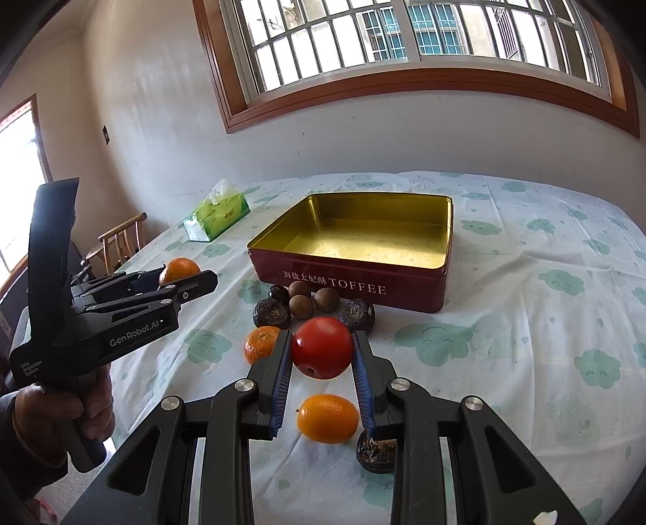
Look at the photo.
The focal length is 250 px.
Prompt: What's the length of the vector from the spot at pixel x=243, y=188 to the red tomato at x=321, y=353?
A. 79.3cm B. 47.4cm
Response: A.

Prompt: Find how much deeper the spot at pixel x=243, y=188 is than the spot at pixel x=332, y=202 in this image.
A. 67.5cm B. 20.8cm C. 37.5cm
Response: C.

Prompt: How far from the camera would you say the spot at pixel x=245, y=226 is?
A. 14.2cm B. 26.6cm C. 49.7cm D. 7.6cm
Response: C.

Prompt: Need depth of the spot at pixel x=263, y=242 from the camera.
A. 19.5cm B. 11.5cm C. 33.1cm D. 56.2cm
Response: C.

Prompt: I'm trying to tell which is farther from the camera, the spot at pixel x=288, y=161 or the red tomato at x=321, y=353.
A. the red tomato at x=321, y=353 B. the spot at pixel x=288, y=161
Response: B.

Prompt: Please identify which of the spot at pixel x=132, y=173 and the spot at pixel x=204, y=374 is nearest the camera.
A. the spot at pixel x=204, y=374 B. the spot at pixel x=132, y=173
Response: A.

